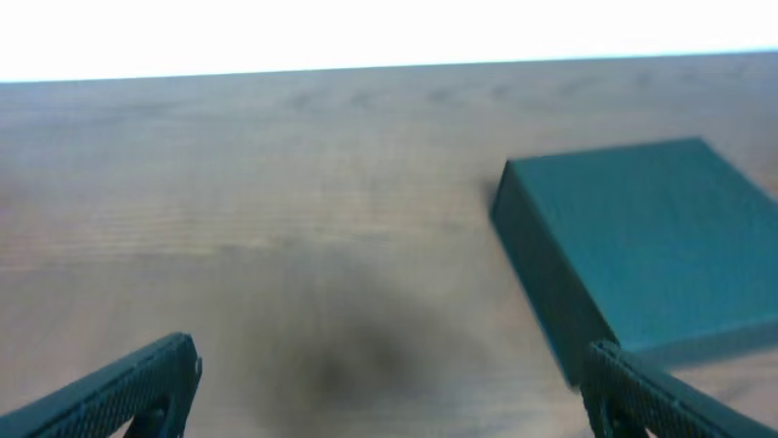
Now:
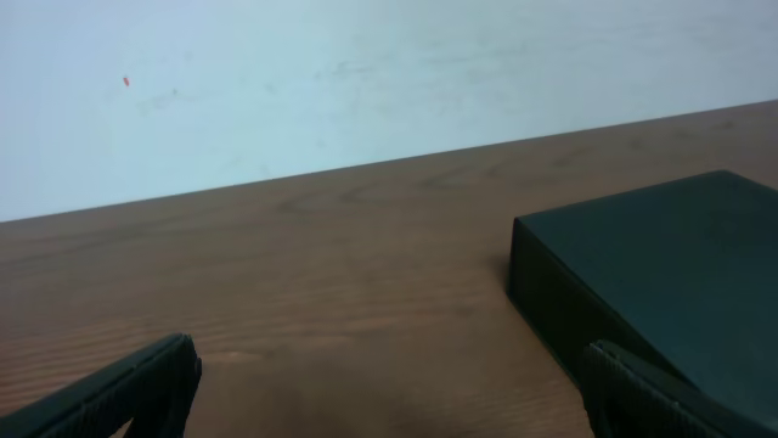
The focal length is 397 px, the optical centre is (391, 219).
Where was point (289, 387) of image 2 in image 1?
[304, 273]
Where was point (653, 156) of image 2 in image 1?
[654, 97]
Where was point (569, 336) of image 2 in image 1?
[530, 263]
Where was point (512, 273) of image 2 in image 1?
[497, 203]
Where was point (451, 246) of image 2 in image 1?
[449, 166]
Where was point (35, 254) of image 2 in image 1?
[58, 122]
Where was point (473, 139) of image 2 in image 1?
[487, 51]
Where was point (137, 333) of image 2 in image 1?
[172, 213]
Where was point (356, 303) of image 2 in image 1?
[361, 209]
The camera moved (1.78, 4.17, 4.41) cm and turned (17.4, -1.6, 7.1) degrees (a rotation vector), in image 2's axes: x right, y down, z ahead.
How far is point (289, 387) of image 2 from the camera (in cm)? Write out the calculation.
Same point in image 1: (304, 273)
Lens distortion: small
Corrected for the turn = (304, 273) rotated by (-17.4, 1.6, -7.1) degrees = (324, 415)
Parallax in x = 324 - 289 = 35 px
Pixels from centre = 324 - 391 = -67 px
Depth = (focal length × move right - pixels from centre × move ahead) / parallax = (397 × 1.78 - (-67) × 4.41) / 35 = (706.66 - (-295.47)) / 35 = 1002.13 / 35 = 28.6 cm
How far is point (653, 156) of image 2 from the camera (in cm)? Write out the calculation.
Same point in image 1: (654, 97)
Lens distortion: small
Corrected for the turn = (654, 97) rotated by (-17.4, 1.6, -7.1) degrees = (646, 189)
Parallax in y = 189 - 156 = 33 px
Pixels from centre = 189 - 219 = -30 px
Depth = (focal length × move down - pixels from centre × move ahead) / parallax = (397 × 4.17 - (-30) × 4.41) / 33 = (1655.49 - (-132.3)) / 33 = 1787.79 / 33 = 54.2 cm
